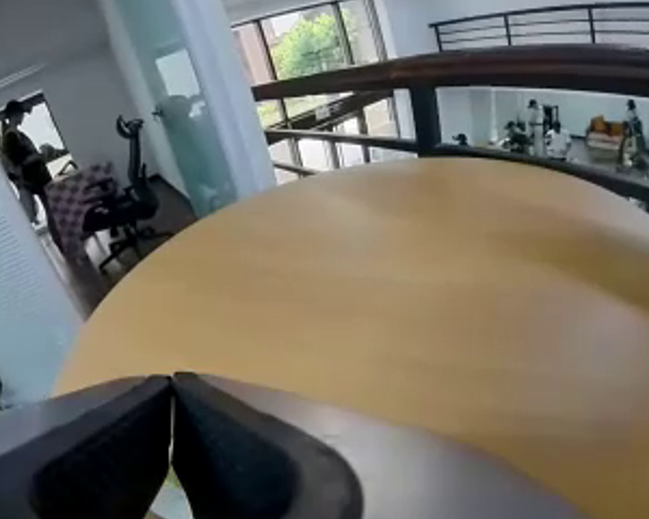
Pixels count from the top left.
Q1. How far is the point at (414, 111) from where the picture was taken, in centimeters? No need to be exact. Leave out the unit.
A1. 87

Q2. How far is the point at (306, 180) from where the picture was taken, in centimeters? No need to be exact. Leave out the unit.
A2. 89

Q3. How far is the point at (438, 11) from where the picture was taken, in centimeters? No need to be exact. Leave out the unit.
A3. 585

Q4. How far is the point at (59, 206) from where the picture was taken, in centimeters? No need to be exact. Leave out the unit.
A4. 198

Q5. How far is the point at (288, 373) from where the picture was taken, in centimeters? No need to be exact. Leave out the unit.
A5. 39

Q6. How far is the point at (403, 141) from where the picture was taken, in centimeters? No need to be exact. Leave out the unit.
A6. 98

